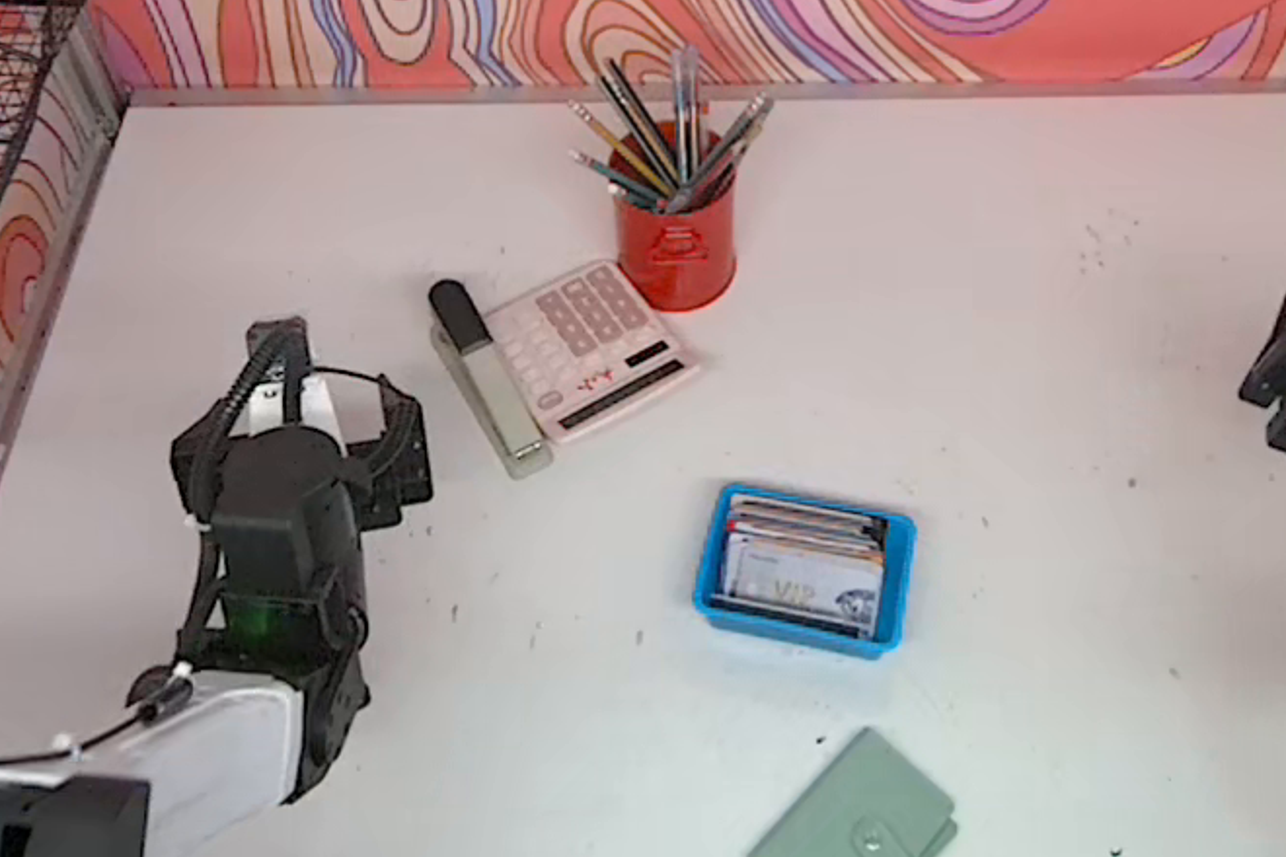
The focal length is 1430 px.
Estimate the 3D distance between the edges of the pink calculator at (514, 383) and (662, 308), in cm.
12.3
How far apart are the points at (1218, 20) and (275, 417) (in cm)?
86.8
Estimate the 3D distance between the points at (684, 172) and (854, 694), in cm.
39.2
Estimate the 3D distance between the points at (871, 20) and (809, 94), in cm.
9.1
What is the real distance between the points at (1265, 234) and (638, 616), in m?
0.59
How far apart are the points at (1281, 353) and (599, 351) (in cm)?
47.3
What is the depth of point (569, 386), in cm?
101.6
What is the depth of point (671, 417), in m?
1.01
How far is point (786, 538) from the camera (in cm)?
92.6
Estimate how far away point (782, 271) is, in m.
1.12
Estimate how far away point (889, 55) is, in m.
1.27
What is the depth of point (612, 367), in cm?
102.7
